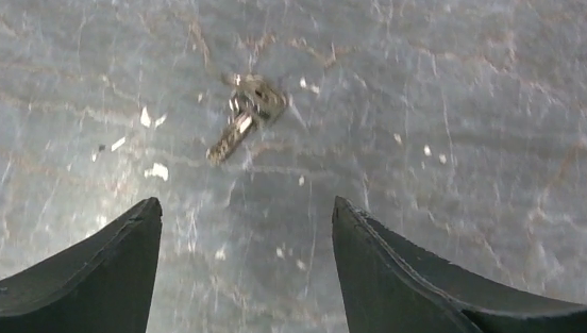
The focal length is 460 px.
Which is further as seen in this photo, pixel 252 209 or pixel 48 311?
pixel 252 209

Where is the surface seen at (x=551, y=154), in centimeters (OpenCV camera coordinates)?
(10.8, -0.5, 20.3)

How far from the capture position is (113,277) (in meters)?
0.095

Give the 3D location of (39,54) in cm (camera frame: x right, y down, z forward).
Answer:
(-11.7, -5.2, 20.0)

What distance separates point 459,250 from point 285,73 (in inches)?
4.19

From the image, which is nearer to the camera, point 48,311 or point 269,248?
point 48,311

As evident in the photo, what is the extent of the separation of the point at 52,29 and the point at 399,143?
16.5 cm

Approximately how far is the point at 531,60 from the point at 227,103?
13.1cm

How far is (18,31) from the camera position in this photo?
0.657 feet

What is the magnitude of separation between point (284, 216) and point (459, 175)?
77mm

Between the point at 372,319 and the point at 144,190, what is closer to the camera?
the point at 372,319

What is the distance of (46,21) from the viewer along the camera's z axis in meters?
0.200

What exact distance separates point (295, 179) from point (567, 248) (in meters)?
0.117

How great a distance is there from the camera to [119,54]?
201mm

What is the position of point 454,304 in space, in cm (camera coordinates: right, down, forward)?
(2.3, 2.0, 6.8)

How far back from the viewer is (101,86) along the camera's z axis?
0.659 ft

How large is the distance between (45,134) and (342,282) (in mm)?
152

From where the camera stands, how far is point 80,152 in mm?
201

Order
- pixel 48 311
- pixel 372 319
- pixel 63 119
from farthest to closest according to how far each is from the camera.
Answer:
pixel 63 119 > pixel 372 319 > pixel 48 311

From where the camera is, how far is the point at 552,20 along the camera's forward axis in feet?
0.665

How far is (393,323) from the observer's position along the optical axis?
90 millimetres

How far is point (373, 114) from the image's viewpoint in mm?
202

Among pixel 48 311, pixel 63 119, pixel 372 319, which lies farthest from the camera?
pixel 63 119
